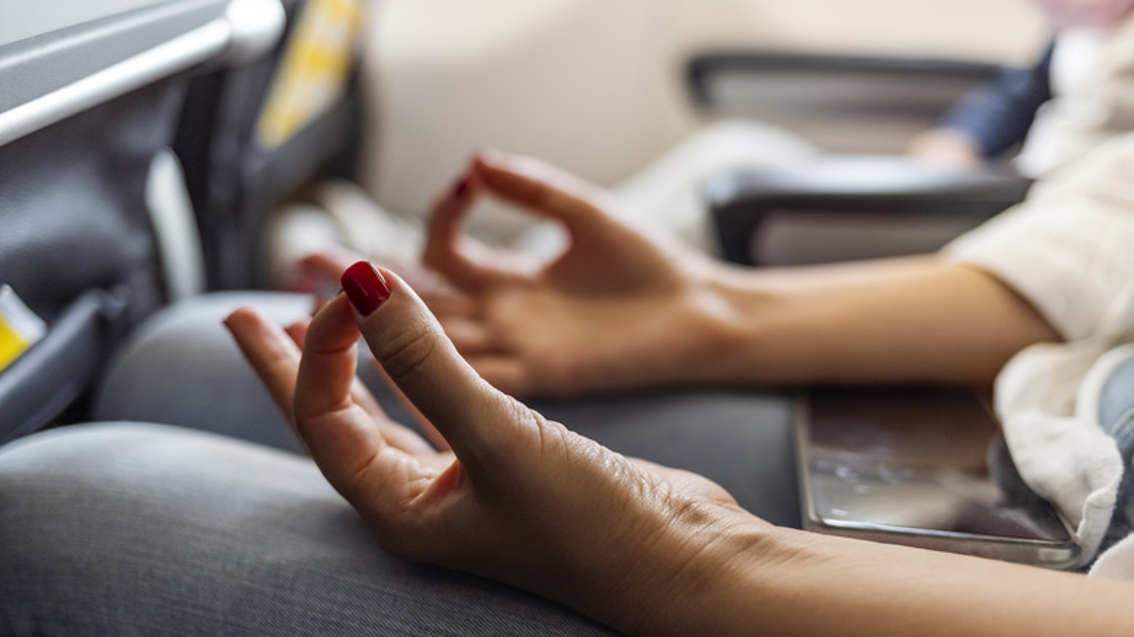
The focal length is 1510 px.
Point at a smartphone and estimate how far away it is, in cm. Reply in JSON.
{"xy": [921, 474], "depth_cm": 57.3}
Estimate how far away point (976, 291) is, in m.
0.655
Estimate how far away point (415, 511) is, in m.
0.497
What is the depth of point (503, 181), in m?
0.681
